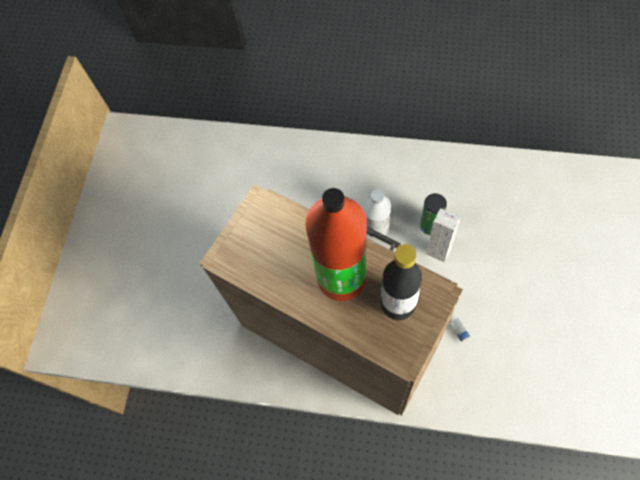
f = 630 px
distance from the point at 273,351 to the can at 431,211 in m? 0.49 m
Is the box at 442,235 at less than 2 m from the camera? Yes
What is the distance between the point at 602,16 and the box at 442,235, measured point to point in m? 1.77 m
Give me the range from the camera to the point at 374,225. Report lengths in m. 1.51 m
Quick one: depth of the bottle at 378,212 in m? 1.46 m
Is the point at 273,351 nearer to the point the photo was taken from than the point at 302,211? No
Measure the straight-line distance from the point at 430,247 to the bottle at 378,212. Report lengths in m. 0.16 m
